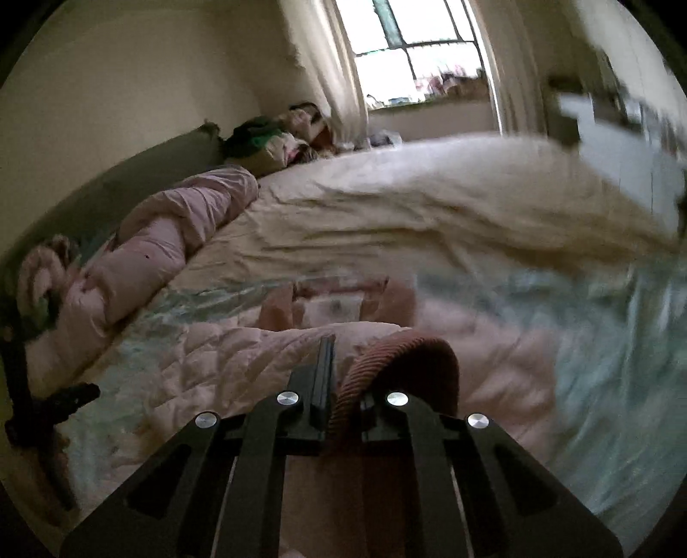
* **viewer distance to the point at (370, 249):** 53.5 centimetres
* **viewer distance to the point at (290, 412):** 7.6 centimetres
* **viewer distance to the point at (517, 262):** 36.7 centimetres
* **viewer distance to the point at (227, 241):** 85.8 centimetres
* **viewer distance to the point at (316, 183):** 109.8 centimetres
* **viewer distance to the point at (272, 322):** 38.5 centimetres
